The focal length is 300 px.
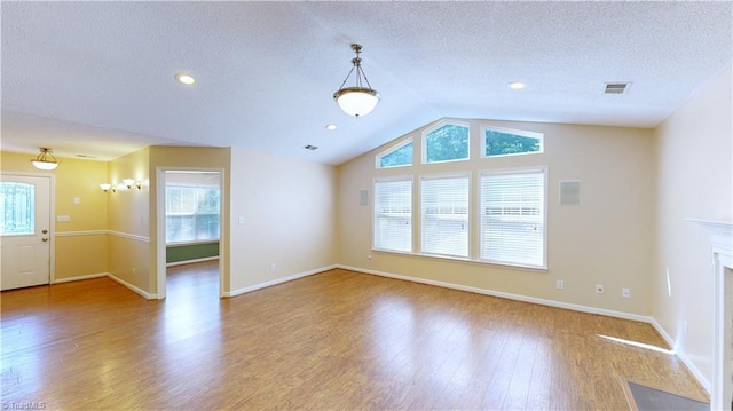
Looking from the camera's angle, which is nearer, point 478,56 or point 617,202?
point 478,56

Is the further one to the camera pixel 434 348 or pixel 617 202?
pixel 617 202

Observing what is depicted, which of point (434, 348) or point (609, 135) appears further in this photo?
point (609, 135)

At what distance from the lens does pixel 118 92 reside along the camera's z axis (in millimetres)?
3088

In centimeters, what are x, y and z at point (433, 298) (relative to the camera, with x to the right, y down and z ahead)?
(107, 148, 482)

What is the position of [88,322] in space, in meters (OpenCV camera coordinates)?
(-3.47, 1.46, 3.78)

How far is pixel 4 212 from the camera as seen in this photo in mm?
5156

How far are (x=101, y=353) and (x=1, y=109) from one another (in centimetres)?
268

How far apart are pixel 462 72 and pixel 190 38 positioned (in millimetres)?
2495

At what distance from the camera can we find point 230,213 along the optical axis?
485 cm

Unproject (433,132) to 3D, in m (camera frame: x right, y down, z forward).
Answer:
(1.27, -1.39, 5.74)

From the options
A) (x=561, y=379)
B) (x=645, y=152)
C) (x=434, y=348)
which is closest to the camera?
(x=561, y=379)

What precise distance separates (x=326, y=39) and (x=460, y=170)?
3.36m

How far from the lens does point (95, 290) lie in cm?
521

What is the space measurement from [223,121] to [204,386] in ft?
10.1

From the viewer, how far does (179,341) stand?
328 centimetres

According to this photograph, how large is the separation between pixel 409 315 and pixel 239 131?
11.6ft

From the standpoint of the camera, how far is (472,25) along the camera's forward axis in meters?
2.18

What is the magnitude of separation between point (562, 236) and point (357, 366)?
11.4 feet

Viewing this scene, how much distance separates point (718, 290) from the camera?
7.04 feet

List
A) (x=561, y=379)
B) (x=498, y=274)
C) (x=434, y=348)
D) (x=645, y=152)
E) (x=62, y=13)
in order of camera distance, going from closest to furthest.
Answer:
(x=62, y=13) → (x=561, y=379) → (x=434, y=348) → (x=645, y=152) → (x=498, y=274)

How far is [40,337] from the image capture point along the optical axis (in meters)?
3.37

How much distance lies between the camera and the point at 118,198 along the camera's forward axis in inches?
228
